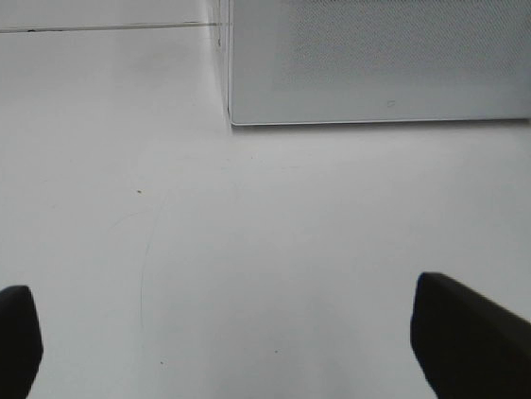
[request] Tell me how far into the scene the microwave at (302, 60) sits, measured from the camera.
[reply] About 46.4cm.
[request] Tell me the horizontal and vertical moves to align the end effector with the microwave.
[reply] Right 8.1cm, then up 4.2cm.
